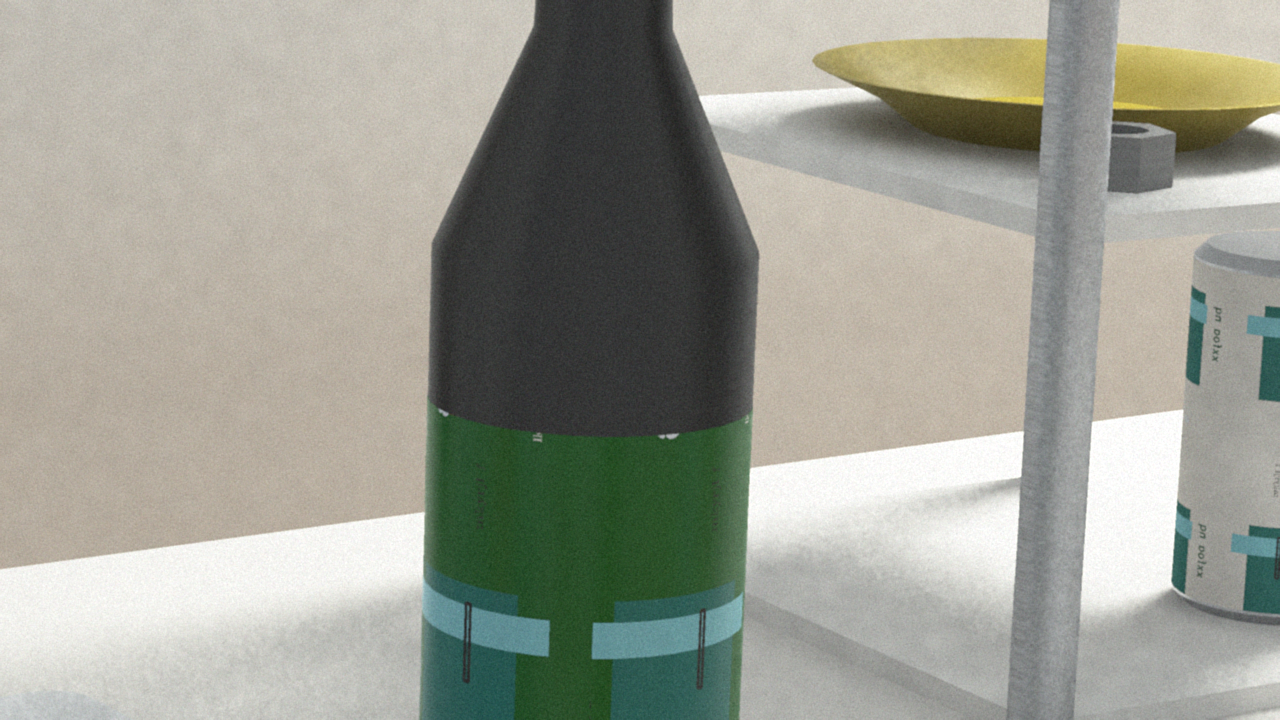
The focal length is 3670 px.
Seen from the camera, the plate at <1025, 79> lies at a depth of 129.5 cm.
The depth of the spot at <506, 569> is 83.2 cm.
The spot at <1209, 481> lies at a distance from the plate at <1025, 79> of about 17.0 cm.
